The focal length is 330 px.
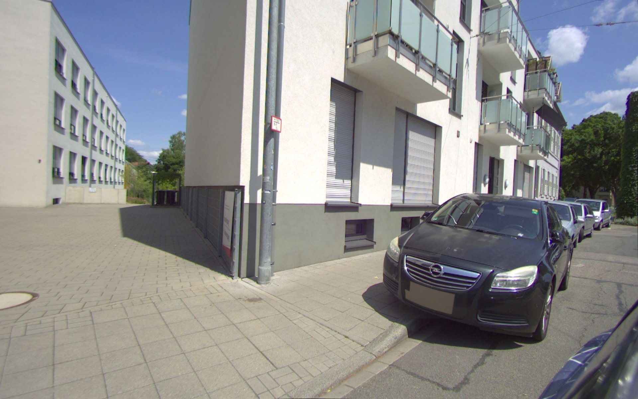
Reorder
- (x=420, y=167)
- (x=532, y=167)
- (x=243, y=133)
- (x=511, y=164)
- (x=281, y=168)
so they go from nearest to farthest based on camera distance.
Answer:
(x=243, y=133) < (x=281, y=168) < (x=420, y=167) < (x=511, y=164) < (x=532, y=167)

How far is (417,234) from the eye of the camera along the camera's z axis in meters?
4.19

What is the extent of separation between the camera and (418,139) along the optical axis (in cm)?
948

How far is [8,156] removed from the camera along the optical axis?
17.4 metres

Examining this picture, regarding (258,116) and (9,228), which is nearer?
(258,116)

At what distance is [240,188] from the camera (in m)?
4.97

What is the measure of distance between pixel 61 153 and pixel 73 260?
19.7m

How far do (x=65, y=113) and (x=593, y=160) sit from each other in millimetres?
53380

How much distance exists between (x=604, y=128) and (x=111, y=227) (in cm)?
5033

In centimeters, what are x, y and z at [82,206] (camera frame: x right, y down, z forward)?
(-1346, 59, 1912)

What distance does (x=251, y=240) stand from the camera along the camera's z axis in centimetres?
507

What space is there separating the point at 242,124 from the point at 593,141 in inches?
2027

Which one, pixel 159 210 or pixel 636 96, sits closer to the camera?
pixel 159 210

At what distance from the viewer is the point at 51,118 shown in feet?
61.0

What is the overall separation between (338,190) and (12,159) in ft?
64.4

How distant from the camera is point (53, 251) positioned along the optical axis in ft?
21.0

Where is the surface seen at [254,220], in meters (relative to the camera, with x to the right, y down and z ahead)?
(-0.93, 0.37, 5.12)

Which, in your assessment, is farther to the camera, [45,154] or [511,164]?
[45,154]

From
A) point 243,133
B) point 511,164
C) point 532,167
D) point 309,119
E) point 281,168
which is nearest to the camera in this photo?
point 243,133

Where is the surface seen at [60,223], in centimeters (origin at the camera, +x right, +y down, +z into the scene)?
(-886, 93, 1152)

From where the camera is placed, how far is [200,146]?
421 inches

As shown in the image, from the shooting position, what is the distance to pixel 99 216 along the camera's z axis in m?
14.1

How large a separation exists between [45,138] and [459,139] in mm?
20790
